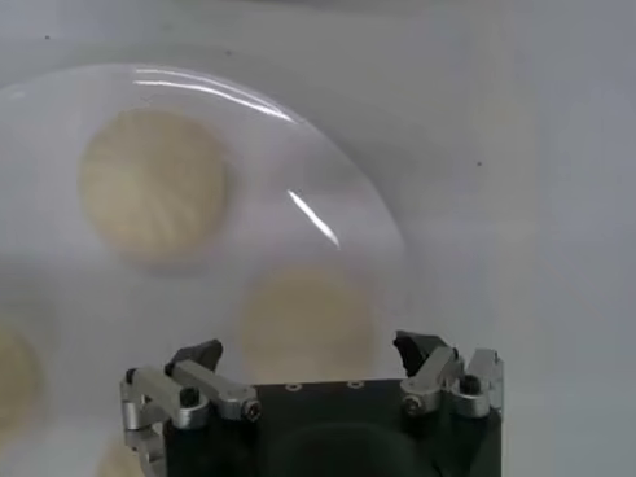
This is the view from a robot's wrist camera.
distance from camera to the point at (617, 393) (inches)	12.5
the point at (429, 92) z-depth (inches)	12.2
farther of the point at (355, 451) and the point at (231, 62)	point at (231, 62)
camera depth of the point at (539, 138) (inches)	13.0
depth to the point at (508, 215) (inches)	12.4
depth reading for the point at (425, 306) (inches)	11.2
